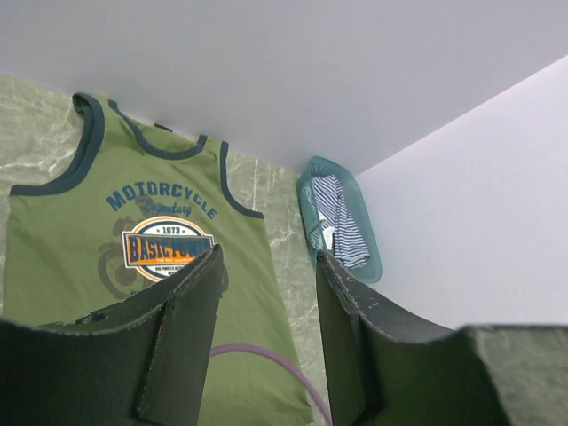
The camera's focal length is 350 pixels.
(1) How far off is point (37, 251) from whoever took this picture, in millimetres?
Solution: ~482 mm
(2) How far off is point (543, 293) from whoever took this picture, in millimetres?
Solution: ~719 mm
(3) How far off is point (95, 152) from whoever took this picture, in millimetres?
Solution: ~597 mm
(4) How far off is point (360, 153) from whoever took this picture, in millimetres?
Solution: ~995 mm
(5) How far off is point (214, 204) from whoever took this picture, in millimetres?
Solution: ~745 mm
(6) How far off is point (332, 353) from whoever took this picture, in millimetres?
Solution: ~102 mm
